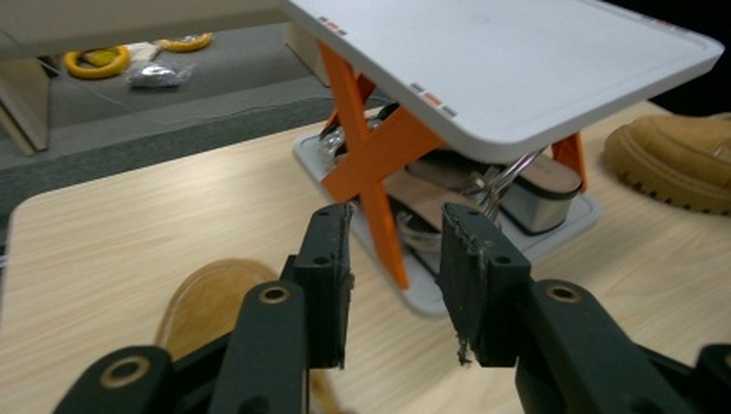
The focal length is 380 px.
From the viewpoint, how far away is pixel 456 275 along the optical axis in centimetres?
9.1

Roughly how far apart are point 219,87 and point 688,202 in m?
1.758

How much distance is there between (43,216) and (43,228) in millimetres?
18

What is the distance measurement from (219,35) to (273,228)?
2.127 meters

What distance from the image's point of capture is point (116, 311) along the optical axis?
0.929 ft

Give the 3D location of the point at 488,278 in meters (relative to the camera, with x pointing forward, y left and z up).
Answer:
(0.074, -0.025, -0.014)

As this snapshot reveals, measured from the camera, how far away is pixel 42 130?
1381 millimetres

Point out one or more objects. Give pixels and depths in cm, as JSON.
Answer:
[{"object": "rack", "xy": [518, 78], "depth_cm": 22.5}]

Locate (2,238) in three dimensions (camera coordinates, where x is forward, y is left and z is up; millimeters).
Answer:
(1070, 1043, -91)

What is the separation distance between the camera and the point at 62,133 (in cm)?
142.3

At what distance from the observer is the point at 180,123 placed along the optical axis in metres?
1.509

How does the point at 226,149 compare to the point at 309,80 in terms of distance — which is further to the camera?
the point at 309,80

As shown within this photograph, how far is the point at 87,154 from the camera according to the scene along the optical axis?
4.423ft

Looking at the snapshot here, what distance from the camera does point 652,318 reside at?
0.309 metres

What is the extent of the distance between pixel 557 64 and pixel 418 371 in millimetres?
229

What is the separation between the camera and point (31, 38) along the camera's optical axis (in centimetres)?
117.6

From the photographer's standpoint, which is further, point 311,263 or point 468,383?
point 468,383
